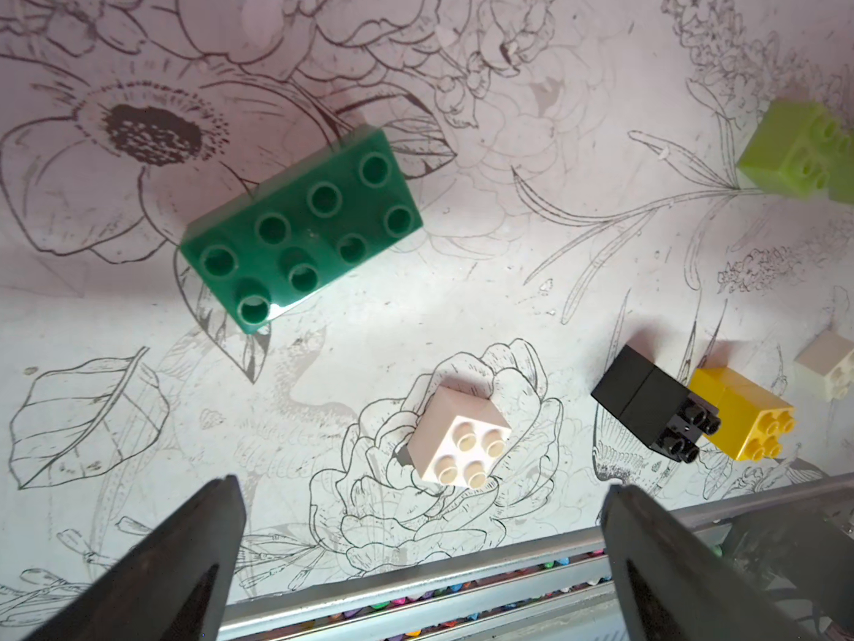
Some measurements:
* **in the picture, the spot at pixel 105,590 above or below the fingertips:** below
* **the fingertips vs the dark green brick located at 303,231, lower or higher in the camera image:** lower
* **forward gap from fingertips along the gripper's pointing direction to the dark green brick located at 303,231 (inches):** 1.9
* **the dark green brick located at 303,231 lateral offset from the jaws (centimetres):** left 3.5
